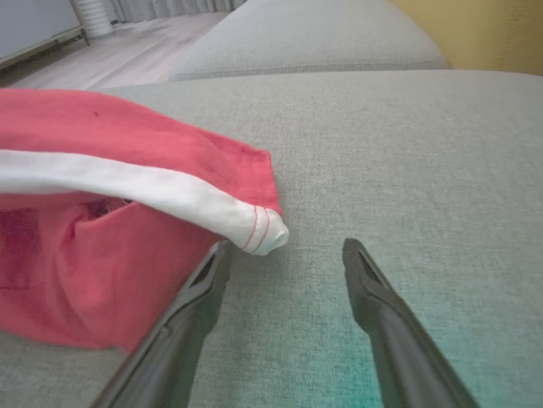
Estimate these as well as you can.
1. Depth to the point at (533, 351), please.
0.10 m
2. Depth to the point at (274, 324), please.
0.12 m
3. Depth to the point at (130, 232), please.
0.10 m
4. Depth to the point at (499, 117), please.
0.23 m
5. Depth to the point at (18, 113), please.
0.13 m
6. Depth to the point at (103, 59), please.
2.15 m
